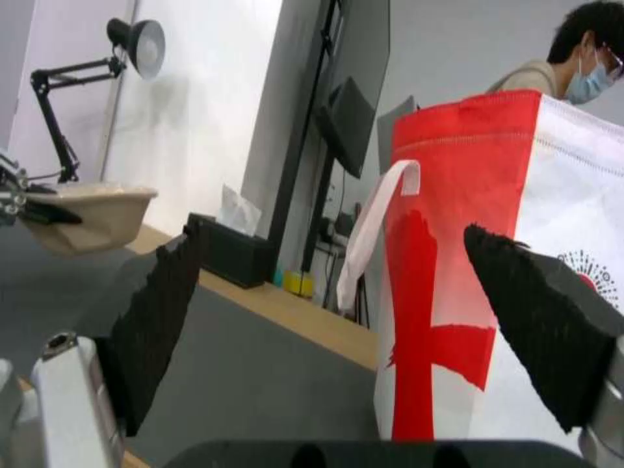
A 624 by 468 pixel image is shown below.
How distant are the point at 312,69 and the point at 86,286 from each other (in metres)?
0.816

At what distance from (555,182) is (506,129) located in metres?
0.041

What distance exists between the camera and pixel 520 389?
20.1cm

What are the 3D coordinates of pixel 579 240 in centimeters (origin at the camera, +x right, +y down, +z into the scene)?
(16.5, 0.4, 19.6)

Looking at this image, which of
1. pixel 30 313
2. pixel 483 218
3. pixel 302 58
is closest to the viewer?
pixel 483 218

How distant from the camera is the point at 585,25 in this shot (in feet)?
3.630

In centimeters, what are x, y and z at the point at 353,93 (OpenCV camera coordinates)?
(14.5, -37.8, 114.6)

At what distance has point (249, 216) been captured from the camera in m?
0.819

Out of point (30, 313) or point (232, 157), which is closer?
point (30, 313)

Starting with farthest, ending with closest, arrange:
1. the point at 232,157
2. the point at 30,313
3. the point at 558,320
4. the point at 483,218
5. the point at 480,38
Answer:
the point at 480,38 > the point at 232,157 > the point at 30,313 > the point at 483,218 > the point at 558,320

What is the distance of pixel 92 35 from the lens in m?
1.104

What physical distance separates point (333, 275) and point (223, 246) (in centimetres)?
154.2

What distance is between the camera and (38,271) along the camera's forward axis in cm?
51.3

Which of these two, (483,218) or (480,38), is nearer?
(483,218)

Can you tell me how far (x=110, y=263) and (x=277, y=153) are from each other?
665mm

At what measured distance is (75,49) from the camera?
1.121m

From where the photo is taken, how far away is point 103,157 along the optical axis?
1.110 metres

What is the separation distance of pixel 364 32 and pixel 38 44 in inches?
47.17

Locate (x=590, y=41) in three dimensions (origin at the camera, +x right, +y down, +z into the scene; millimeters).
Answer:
(960, -497, 1097)

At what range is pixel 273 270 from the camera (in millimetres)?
1085

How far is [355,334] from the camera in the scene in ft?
2.517

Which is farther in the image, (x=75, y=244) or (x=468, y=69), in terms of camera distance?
(x=468, y=69)

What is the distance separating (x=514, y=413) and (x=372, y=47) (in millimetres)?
1269
